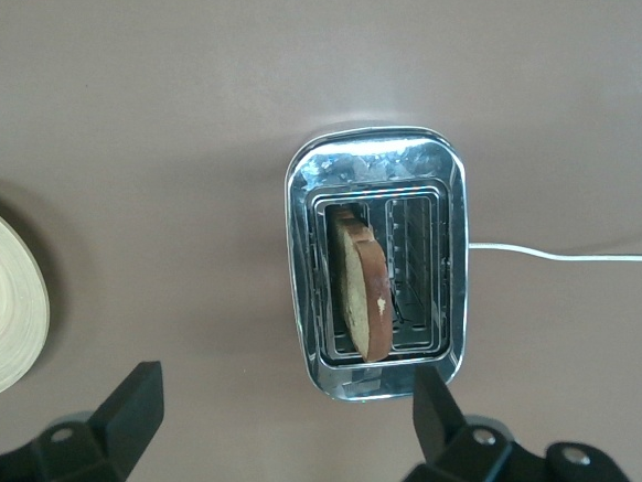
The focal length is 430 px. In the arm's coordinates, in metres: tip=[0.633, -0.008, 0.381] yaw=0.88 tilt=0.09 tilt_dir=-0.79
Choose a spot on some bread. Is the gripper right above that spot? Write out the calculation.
Bread: pixel (363, 295)
Where the gripper would land: (308, 240)
Error right in the image ≈ 0.043 m
Error up in the image ≈ -0.031 m
Image right, in the arm's axes = (cos(yaw), sin(yaw)) = (cos(0.88), sin(0.88)) = (0.637, 0.771)
Image up, in the arm's axes = (-sin(yaw), cos(yaw)) = (-0.771, 0.637)
Move = error right · image right + error up · image up = 0.043 · (0.637, 0.771) + (-0.031) · (-0.771, 0.637) = (0.051, 0.013) m
Goal = tip + move = (0.633, -0.008) + (0.051, 0.013) = (0.684, 0.005) m
Length of the move = √(0.051² + 0.013²) = 0.053 m
Lined up (within 0.02 m)? 0.053 ≥ 0.02, so no
